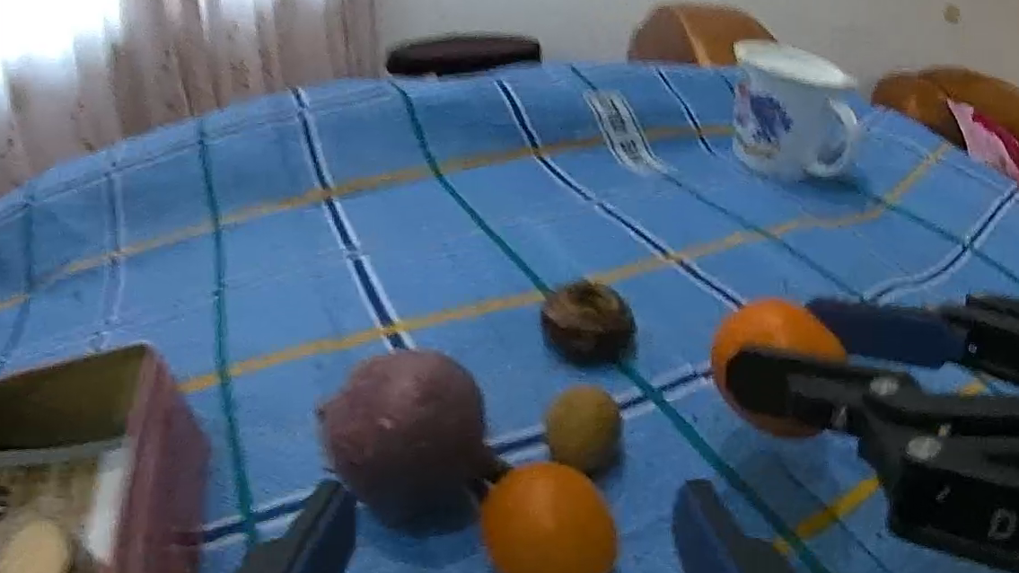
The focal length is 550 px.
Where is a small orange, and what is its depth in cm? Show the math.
Position in the image: (551, 538)
Endpoints: (496, 570), (599, 493)
Size in the image = sqrt((599 - 496)^2 + (570 - 493)^2) = 129 px
Physical size ≈ 3.4 cm
Depth = focal length * physical size / size in the image = 550 * 3.4 / 129 = 14.5 cm
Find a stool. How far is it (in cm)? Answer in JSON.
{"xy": [461, 51], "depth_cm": 183.0}
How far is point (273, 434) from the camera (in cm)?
19.3
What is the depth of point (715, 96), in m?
0.45
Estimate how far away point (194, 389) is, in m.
0.21
